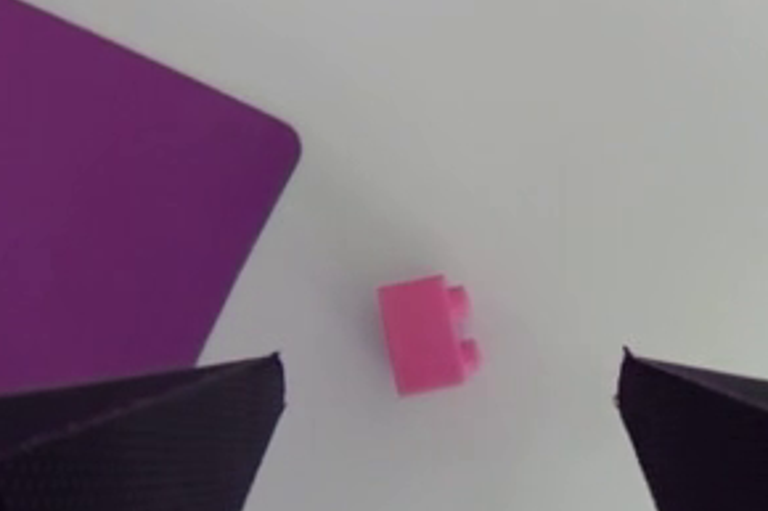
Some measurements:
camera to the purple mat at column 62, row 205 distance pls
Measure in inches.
8.6
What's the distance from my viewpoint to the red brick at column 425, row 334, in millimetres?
165
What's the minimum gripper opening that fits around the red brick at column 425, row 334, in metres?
0.023
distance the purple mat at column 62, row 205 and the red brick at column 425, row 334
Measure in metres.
0.170
